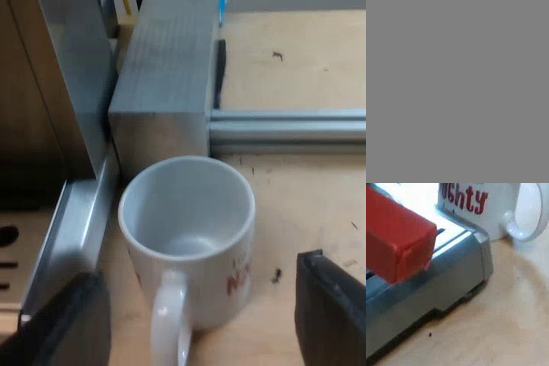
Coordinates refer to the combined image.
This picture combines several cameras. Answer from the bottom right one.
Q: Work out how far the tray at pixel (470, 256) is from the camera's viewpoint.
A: Approximately 16.0 in.
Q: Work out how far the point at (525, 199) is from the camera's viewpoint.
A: Approximately 23.2 in.
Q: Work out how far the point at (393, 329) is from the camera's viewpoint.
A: Approximately 14.0 in.
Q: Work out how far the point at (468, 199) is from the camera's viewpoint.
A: Approximately 18.9 in.
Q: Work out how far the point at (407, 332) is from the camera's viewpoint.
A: Approximately 15.7 in.
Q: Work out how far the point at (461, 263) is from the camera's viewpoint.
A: Approximately 15.7 in.
